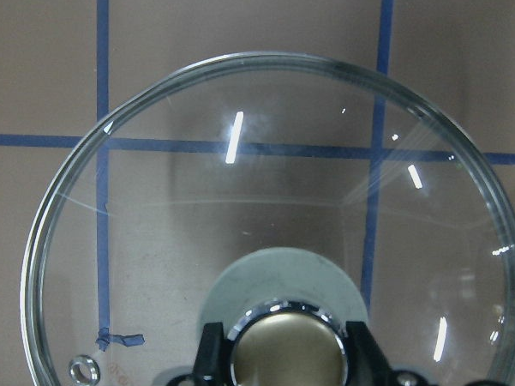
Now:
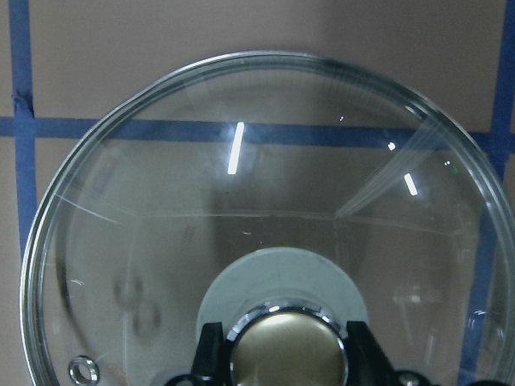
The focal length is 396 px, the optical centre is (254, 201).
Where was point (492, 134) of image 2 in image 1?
[373, 147]
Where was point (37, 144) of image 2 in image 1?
[108, 152]
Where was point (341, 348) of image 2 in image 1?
moved
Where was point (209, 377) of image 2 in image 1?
on the gripper
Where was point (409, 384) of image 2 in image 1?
on the gripper
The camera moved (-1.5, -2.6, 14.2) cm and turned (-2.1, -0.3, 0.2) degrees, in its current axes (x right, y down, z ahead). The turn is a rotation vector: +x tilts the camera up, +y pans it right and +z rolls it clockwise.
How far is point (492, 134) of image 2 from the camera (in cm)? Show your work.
In image 1: (373, 147)
Lens distortion: small
With the camera's turn undone = (373, 147) rotated by (2.1, 0.3, -0.2) degrees = (376, 132)
Disparity in x = 376 − 492 = -116 px
Pixels from centre = 376 − 254 = 122 px
Depth = (focal length × move right − pixels from centre × move ahead) / disparity = (396 × (-1.5) − 122 × 14.2) / (-116) = (-594 − 1732.4) / (-116) = -2326.4 / (-116) = 20.1 cm
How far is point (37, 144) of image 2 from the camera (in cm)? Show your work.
In image 1: (108, 152)
Lens distortion: small
With the camera's turn undone = (108, 152) rotated by (2.1, 0.3, -0.2) degrees = (109, 138)
Disparity in x = 109 − 37 = 72 px
Pixels from centre = 109 − 254 = -145 px
Depth = (focal length × move right − pixels from centre × move ahead) / disparity = (396 × (-1.5) − (-145) × 14.2) / 72 = (-594 − (-2059)) / 72 = 1465 / 72 = 20.3 cm
